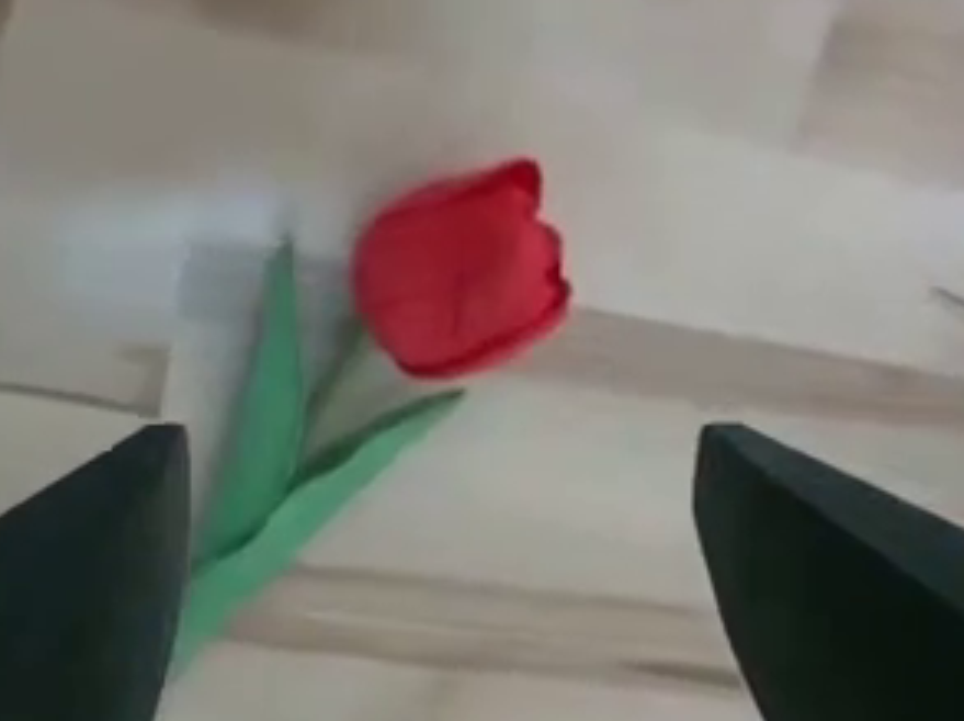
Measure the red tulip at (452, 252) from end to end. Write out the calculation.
Physical size: about 3.9 cm
Edge pixels: (434, 186), (485, 367)
Apparent size = sqrt((485 - 434)^2 + (367 - 186)^2) = 188 px
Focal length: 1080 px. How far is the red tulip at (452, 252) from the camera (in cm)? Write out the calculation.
Depth = focal length * physical size / apparent size = 1080 * 3.9 / 188 = 22.4 cm
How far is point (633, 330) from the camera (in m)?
0.252
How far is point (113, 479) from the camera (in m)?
0.091
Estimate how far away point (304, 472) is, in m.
0.250
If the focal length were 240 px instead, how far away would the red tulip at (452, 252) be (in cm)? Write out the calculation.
Depth = focal length * physical size / apparent size = 240 * 3.9 / 188 = 5.0 cm
